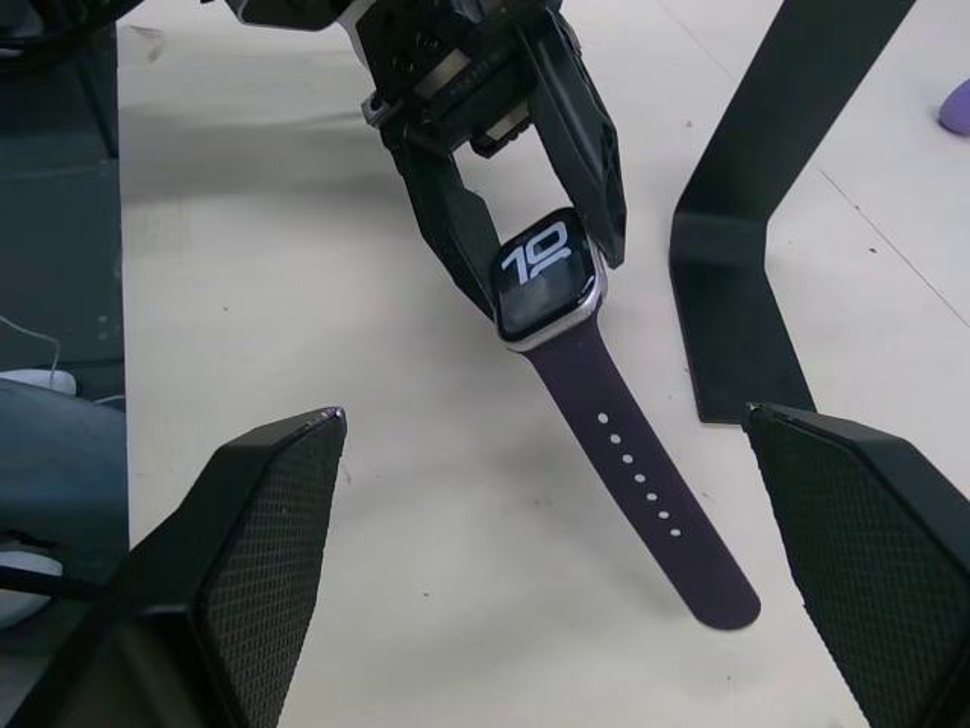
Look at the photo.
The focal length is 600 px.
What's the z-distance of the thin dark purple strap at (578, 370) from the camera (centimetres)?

15.2cm

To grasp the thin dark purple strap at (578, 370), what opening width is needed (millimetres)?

18mm

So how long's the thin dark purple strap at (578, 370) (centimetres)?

9.2cm

